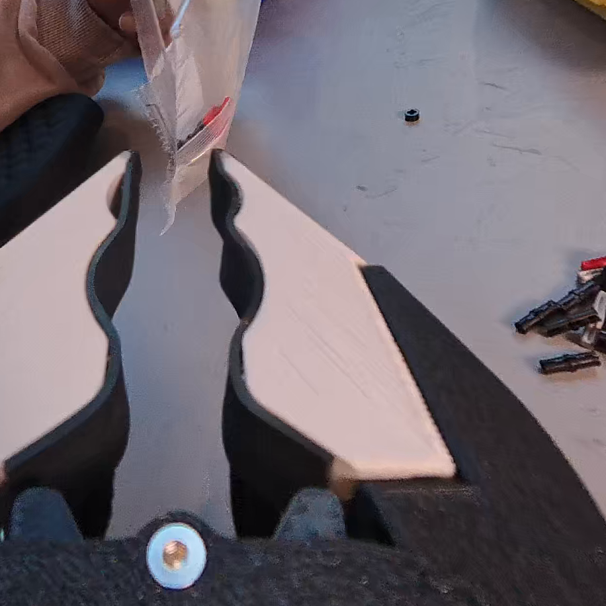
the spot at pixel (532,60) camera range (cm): 32
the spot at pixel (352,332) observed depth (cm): 9
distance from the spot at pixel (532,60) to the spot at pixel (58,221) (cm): 31
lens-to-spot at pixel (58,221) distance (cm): 10
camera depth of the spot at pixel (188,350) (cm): 23
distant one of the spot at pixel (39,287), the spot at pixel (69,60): spot at pixel (69,60)
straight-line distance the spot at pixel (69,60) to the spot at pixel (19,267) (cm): 31
